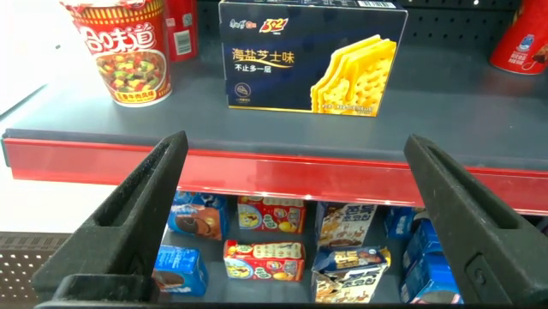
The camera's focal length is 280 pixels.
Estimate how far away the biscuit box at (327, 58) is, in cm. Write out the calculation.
Actual size: about 15.1 cm
Endpoints: (223, 58), (394, 58)
Apparent size = 394 - 223 = 171 px
Depth = focal length * actual size / apparent size = 280 * 15.1 / 171 = 24.7 cm
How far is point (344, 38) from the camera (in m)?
0.233
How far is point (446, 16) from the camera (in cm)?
39.9
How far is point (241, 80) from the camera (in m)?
0.269
